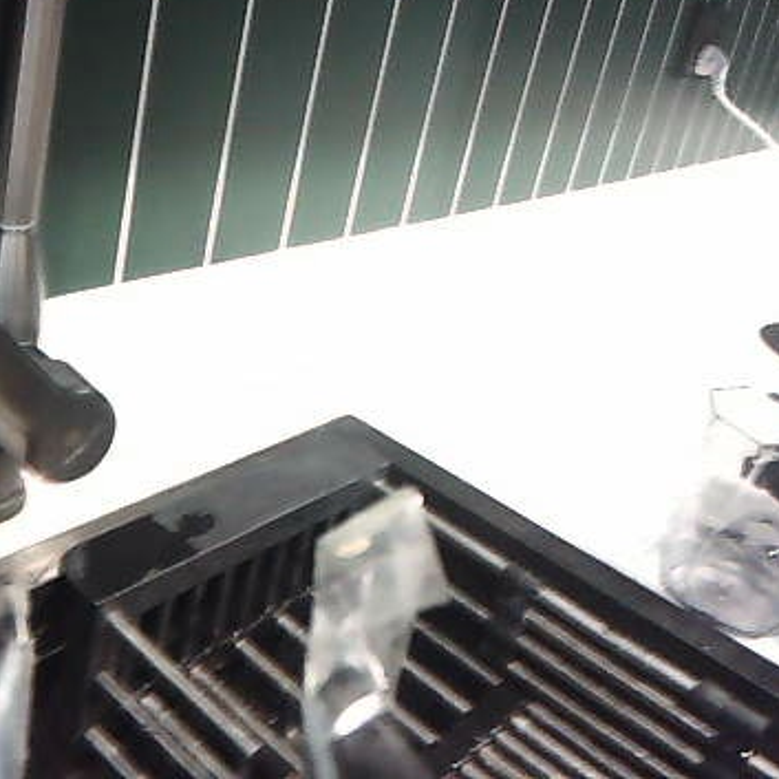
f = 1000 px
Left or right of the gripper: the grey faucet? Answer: left
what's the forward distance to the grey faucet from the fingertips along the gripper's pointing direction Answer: approximately 24 cm
